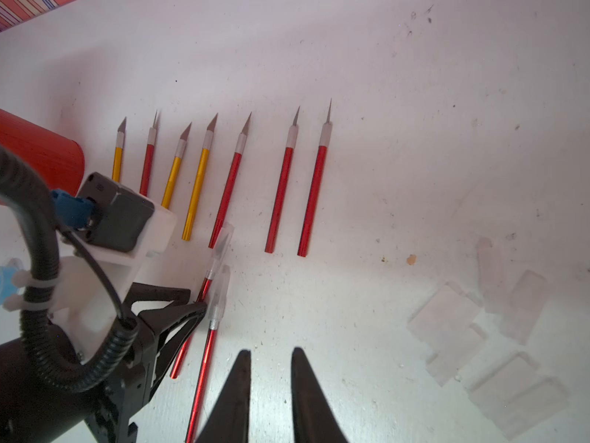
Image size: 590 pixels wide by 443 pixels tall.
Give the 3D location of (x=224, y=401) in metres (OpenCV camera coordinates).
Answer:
(-0.020, 0.046, 0.067)

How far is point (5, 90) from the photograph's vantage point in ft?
1.38

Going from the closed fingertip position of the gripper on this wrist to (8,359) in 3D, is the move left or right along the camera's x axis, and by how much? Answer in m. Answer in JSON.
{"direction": "left", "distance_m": 0.140}

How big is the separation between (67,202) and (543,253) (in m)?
0.29

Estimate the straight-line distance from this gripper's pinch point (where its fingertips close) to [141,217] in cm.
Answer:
10.4

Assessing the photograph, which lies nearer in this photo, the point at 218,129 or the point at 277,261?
the point at 277,261

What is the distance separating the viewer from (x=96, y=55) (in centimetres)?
35.8

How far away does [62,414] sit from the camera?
0.418 feet

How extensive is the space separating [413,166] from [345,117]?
0.07 m

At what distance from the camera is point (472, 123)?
20.8 cm

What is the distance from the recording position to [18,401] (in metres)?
0.11

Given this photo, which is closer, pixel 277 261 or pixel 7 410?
pixel 7 410

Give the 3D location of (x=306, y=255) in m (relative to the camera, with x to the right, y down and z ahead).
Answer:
(0.009, 0.028, 0.222)

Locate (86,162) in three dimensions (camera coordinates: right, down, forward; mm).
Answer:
(-295, -77, 322)

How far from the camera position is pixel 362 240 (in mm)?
213

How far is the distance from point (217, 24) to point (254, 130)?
6.06 inches

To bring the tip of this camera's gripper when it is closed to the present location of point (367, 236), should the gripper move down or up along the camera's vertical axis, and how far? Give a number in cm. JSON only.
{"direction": "up", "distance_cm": 3.9}

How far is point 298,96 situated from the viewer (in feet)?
0.83

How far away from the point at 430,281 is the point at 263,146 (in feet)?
0.61

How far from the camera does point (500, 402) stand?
0.17 m

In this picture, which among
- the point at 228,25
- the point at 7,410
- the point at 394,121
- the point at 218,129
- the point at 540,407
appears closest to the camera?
the point at 7,410

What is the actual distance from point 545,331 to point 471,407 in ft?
0.22

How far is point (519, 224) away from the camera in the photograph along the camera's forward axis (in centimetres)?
19.0

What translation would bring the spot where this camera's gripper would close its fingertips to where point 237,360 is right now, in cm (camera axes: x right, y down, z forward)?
(-1.2, -0.4, -0.8)

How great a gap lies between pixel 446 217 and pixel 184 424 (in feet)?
0.93

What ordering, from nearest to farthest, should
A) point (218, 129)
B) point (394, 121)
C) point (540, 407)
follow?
point (540, 407) → point (394, 121) → point (218, 129)

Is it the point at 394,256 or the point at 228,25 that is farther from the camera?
the point at 228,25
